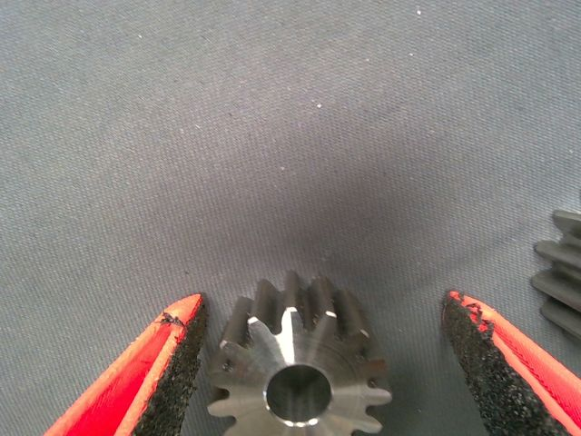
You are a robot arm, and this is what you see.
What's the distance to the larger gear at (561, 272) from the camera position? approx. 9.6 cm
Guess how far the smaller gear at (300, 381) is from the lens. approx. 8.3 cm
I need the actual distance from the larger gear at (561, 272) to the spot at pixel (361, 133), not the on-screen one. approx. 6.8 cm
